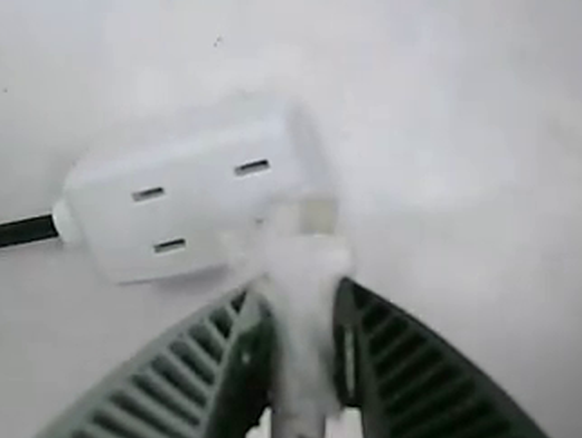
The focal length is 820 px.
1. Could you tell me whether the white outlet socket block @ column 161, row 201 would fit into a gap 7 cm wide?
yes
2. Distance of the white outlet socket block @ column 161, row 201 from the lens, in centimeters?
Looking through the camera, the white outlet socket block @ column 161, row 201 is about 16.7 cm away.
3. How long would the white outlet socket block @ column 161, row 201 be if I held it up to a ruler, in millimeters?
At full length, the white outlet socket block @ column 161, row 201 measures close to 58 mm.
